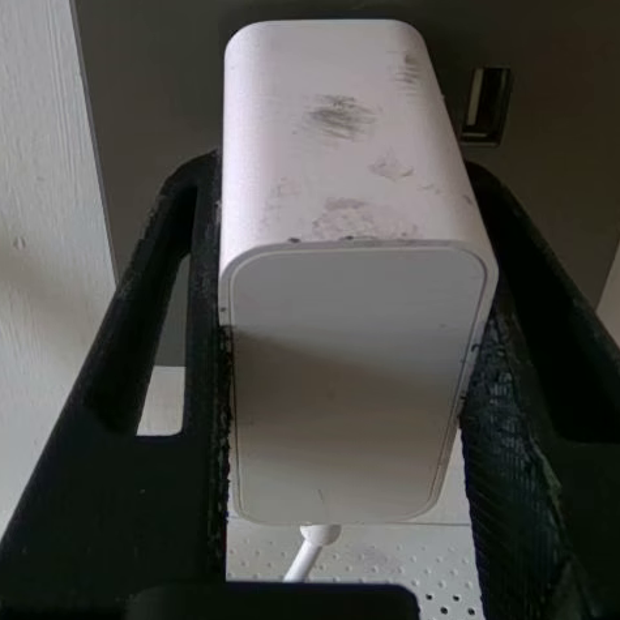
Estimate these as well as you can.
Length of the adapter (longest side)? Tell me briefly.

About 7.0 centimetres.

the adapter, width
Tell me briefly.

It's about 3.0 centimetres across.

I'm wondering how far the adapter is from the wall socket. Tell me briefly.

They're about 5.7 centimetres apart.

